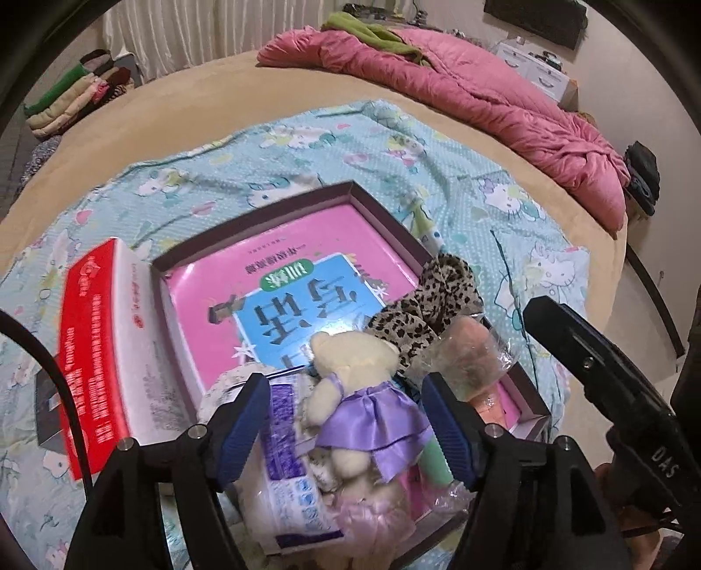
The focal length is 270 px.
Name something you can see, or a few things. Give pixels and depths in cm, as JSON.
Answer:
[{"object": "shallow dark-rimmed box", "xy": [350, 193], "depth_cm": 27.9}, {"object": "leopard-print scrunchie", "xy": [433, 302], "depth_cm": 19.5}, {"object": "pink book", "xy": [280, 280], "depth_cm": 23.1}, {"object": "white-purple tissue pack", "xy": [285, 443], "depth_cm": 12.4}, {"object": "purple skirt", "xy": [374, 420], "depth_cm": 12.6}, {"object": "pink duvet", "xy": [482, 96], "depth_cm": 43.2}]

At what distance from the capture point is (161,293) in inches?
7.62

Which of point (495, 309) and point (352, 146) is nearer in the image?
point (495, 309)

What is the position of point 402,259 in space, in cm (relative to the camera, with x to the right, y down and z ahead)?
(5.3, -4.6, 25.8)

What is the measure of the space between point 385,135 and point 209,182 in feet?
0.962

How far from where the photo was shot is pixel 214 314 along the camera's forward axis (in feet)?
0.682

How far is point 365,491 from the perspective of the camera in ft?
0.404

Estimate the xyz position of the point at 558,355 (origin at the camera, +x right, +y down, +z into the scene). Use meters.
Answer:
(0.089, 0.020, 0.086)

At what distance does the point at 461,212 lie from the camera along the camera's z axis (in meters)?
0.308

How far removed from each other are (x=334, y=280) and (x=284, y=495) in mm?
175

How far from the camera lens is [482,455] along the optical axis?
0.065 metres

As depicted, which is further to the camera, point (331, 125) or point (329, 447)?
point (331, 125)

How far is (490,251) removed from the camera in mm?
277

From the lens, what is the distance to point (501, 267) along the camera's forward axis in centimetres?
26.5

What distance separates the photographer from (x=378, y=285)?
9.46 inches

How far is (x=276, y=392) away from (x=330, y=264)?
139 mm

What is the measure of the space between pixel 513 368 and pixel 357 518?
16.6 cm

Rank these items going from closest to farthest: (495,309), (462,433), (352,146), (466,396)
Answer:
(462,433), (466,396), (495,309), (352,146)
